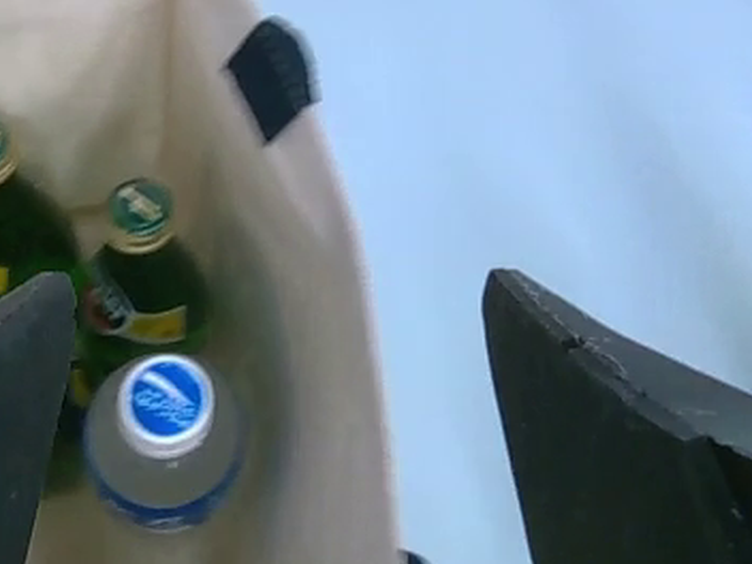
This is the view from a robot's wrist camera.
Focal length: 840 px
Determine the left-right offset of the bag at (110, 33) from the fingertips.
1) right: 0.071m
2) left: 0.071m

2

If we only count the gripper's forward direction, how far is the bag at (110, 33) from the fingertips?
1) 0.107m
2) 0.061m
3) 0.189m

3

